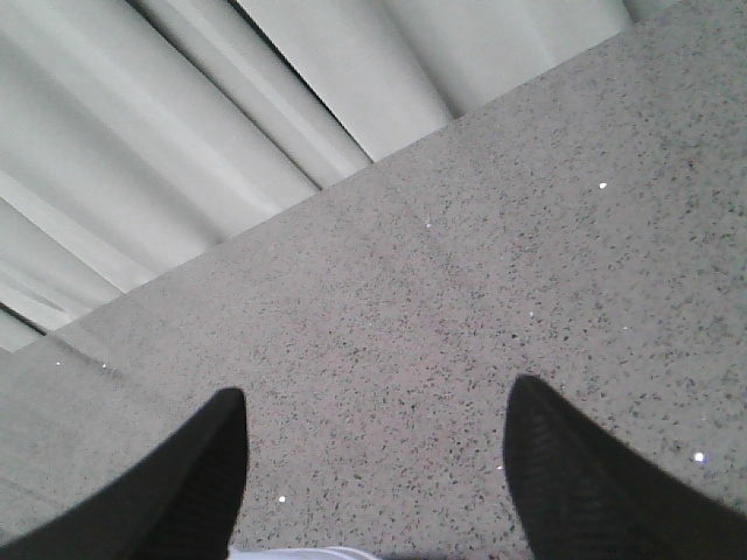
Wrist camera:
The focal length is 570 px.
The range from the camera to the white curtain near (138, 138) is 638 millimeters.
